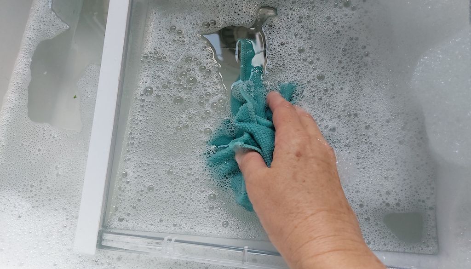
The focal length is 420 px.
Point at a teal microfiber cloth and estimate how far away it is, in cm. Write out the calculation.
Location: (246, 125)
Edges: (237, 203), (251, 43)
Apparent size = √((251 − 237)² + (203 − 43)²) = 161 px
Actual size ≈ 20.0 cm
Distance from the camera = focal length × actual size ÷ apparent size = 420 × 20.0 ÷ 161 = 52.2 cm
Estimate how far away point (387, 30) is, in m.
0.586
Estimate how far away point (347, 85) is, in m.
0.582
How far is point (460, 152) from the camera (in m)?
0.534
